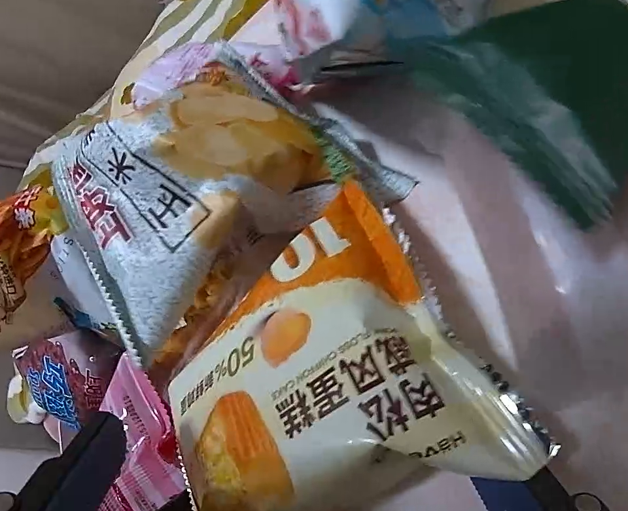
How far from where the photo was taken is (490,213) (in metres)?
0.12

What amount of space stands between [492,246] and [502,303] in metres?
0.02

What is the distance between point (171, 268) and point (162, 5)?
1.18 m

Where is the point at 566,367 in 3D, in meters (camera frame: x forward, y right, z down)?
(0.092, 0.069, 0.028)

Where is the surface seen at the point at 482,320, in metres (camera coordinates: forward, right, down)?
(0.112, 0.050, 0.018)

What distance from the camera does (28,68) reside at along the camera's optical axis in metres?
0.93

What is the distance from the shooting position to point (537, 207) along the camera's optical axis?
107 millimetres

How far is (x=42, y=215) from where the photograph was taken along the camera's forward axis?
13.7cm

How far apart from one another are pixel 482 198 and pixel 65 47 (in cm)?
129.3

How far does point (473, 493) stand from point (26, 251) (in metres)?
0.19

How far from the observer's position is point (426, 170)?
0.14 meters

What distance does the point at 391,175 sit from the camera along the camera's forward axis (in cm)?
14.3

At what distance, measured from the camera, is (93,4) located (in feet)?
2.84

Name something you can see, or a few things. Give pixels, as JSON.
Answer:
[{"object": "orange cake packet", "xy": [354, 413]}]

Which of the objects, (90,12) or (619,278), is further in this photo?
(90,12)

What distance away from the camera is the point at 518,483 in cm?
7.0

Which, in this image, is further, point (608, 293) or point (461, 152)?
point (461, 152)

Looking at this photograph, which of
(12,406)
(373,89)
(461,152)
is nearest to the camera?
(461,152)
